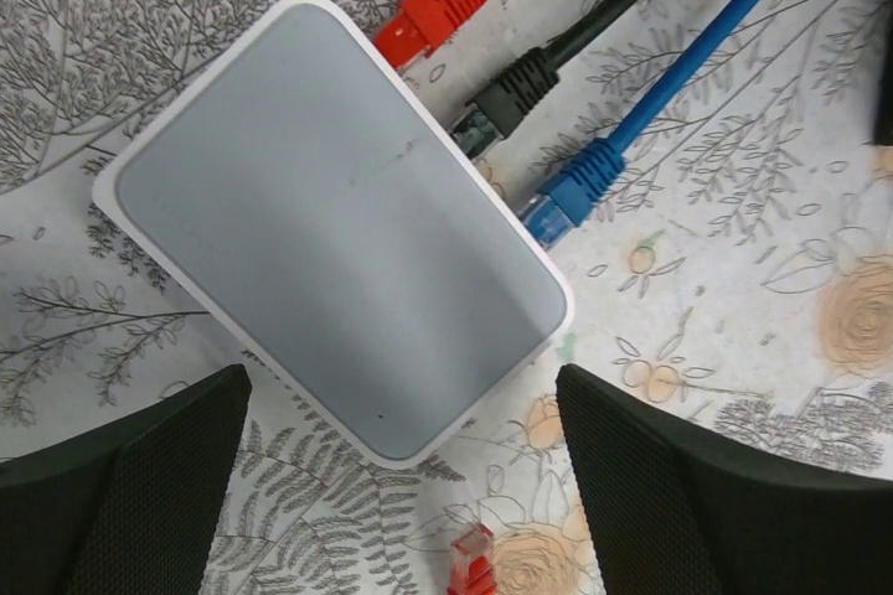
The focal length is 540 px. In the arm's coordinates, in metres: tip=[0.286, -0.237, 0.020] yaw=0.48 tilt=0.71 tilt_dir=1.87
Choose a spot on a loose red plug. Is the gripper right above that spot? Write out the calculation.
Loose red plug: pixel (469, 565)
Spot straight below the gripper: (404, 370)
Error right in the image ≈ 0.017 m
Error up in the image ≈ -0.055 m
Image right, in the arm's axes = (cos(yaw), sin(yaw)) = (cos(0.48), sin(0.48)) = (0.887, 0.462)
Image up, in the arm's axes = (-sin(yaw), cos(yaw)) = (-0.462, 0.887)
Move = error right * image right + error up * image up = 0.017 * (0.887, 0.462) + (-0.055) * (-0.462, 0.887) = (0.040, -0.041) m
Target = tip + move = (0.286, -0.237) + (0.040, -0.041) = (0.326, -0.278) m
Distance to move = sqrt(0.040^2 + (-0.041)^2) = 0.057 m
Lined up (within 0.02 m)? 0.057 >= 0.02, so no
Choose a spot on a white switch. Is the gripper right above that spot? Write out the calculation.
White switch: pixel (335, 229)
Spot straight below the gripper: (404, 370)
Error right in the image ≈ -0.018 m
Error up in the image ≈ 0.039 m
Image right, in the arm's axes = (cos(yaw), sin(yaw)) = (cos(0.48), sin(0.48)) = (0.887, 0.462)
Image up, in the arm's axes = (-sin(yaw), cos(yaw)) = (-0.462, 0.887)
Move = error right * image right + error up * image up = -0.018 * (0.887, 0.462) + 0.039 * (-0.462, 0.887) = (-0.034, 0.026) m
Target = tip + move = (0.286, -0.237) + (-0.034, 0.026) = (0.252, -0.211) m
Distance to move = sqrt((-0.034)^2 + 0.026^2) = 0.043 m
Lined up (within 0.02 m)? 0.043 >= 0.02, so no
